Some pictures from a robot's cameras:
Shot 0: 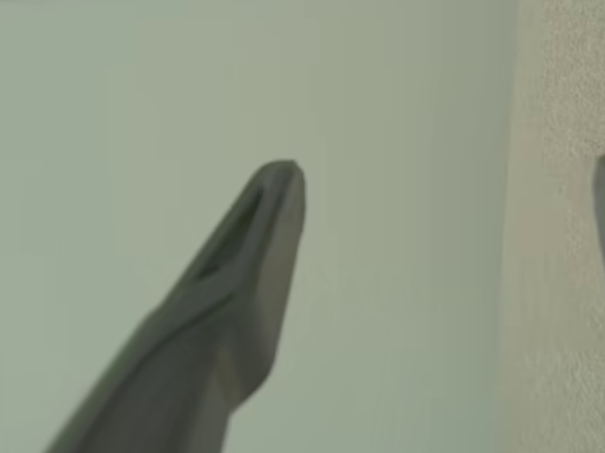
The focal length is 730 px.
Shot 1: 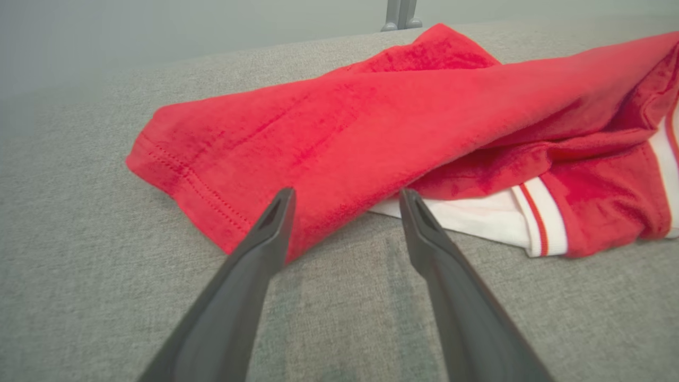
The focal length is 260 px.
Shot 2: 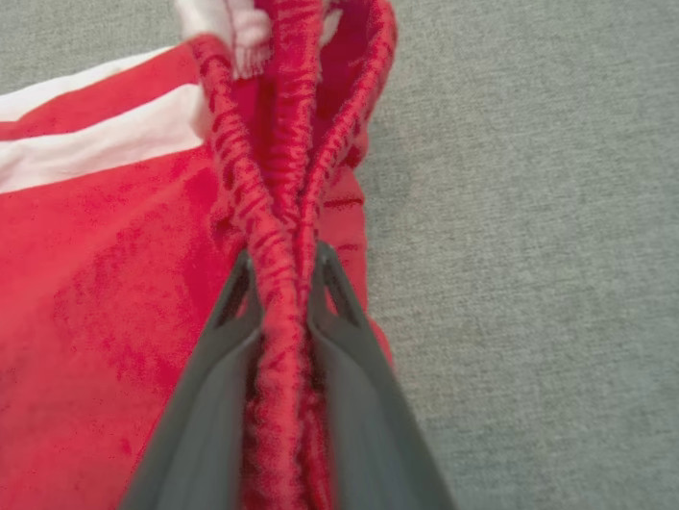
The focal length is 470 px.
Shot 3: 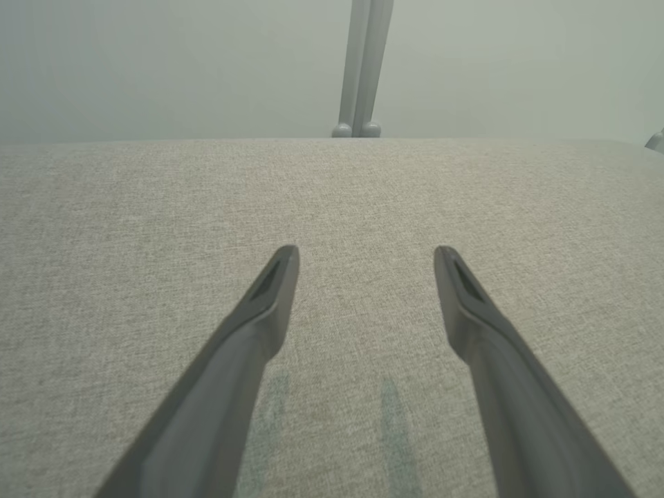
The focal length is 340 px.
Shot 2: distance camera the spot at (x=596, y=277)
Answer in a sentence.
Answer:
The range from the camera to the spot at (x=596, y=277) is 137 millimeters.
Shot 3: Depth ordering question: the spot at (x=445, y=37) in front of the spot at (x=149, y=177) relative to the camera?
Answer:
No.
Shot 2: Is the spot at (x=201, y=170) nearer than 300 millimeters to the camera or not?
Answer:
Yes.
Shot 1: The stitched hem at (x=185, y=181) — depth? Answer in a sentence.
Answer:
Looking through the camera, the stitched hem at (x=185, y=181) is about 127 millimeters away.
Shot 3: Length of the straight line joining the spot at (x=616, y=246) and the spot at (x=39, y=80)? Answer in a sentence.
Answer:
The distance of the spot at (x=616, y=246) from the spot at (x=39, y=80) is about 674 millimeters.
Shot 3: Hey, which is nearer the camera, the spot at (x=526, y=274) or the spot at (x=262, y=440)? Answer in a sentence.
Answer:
In the comparison between the spot at (x=526, y=274) and the spot at (x=262, y=440), the closer to the camera is the spot at (x=262, y=440).
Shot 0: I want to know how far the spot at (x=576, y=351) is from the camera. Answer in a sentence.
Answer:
From the lens, the spot at (x=576, y=351) is about 349 millimeters away.
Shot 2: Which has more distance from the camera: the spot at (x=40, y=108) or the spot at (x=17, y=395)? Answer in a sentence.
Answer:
Between the spot at (x=17, y=395) and the spot at (x=40, y=108), the one lying at greater depth is the spot at (x=40, y=108).
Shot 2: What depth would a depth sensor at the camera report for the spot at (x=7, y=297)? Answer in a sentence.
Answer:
The camera is separated from the spot at (x=7, y=297) by 133 millimeters.
